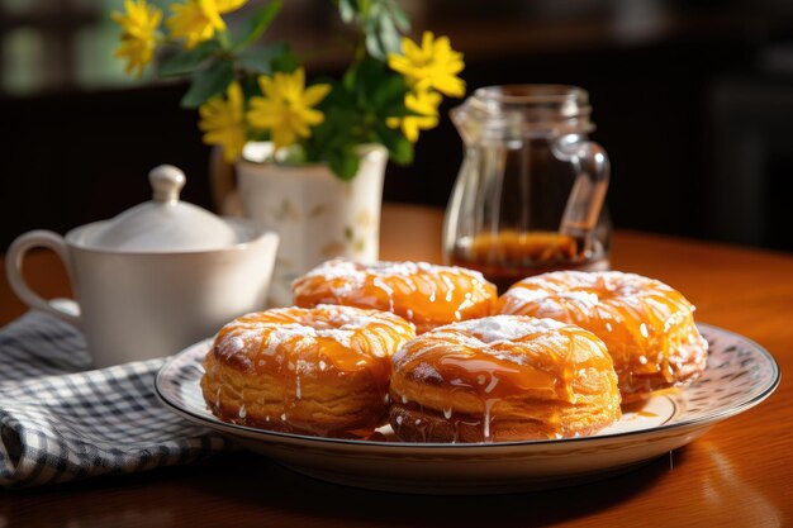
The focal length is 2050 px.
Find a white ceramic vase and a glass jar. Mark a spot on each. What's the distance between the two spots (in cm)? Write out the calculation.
White ceramic vase: at (314, 213), depth ~ 121.5 cm
Glass jar: at (527, 184), depth ~ 118.7 cm
Difference across the image ~ 12.5 cm
Depth difference = 121.5 - 118.7 = 2.8 cm
Distance = sqrt(difference across the image**2 + depth difference**2) = sqrt(12.5**2 + 2.8**2) = 12.8 cm
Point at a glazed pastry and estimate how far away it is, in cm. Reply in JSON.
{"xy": [503, 381], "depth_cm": 86.6}
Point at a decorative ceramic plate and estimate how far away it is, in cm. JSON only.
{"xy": [501, 461], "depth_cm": 85.5}
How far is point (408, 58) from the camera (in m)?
1.20
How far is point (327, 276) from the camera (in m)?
1.02
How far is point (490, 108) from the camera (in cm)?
118.6
